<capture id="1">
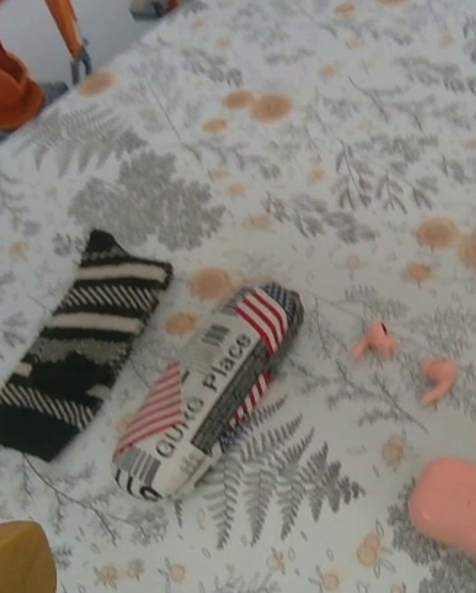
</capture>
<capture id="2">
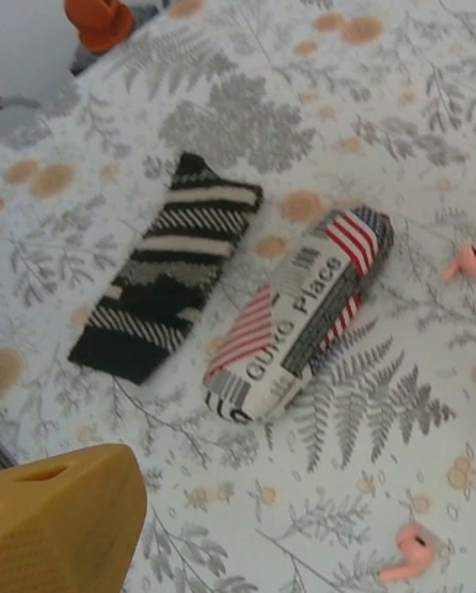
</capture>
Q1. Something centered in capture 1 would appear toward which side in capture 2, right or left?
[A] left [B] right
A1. [B] right

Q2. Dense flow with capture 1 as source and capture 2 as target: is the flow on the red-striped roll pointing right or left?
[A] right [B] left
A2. [A] right

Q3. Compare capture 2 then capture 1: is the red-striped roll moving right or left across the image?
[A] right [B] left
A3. [B] left

